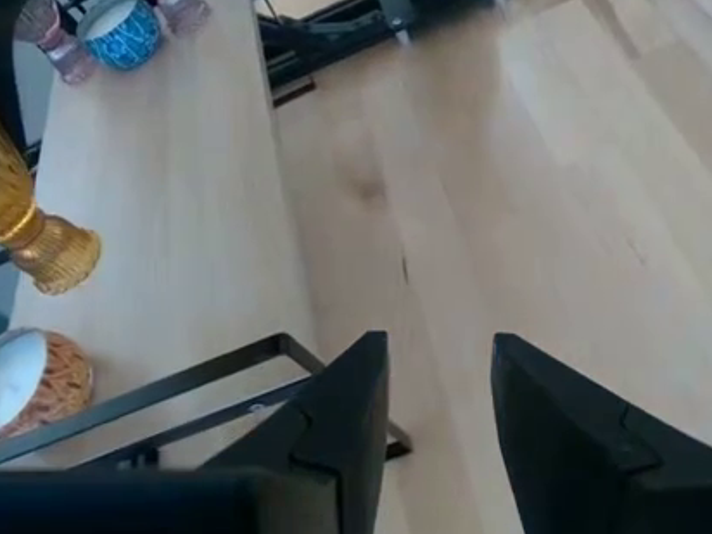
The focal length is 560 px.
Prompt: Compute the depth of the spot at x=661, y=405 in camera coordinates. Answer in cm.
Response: Depth: 33 centimeters.

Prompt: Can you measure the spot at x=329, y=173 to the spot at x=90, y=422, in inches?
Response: Close to 13 inches.

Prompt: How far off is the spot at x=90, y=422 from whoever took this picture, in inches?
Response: The spot at x=90, y=422 sits about 10 inches away.

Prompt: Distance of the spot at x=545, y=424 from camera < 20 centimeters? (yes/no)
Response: Yes

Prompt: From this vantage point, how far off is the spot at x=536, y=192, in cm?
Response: Roughly 44 centimeters.

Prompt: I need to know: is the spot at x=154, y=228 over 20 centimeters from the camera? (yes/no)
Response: Yes

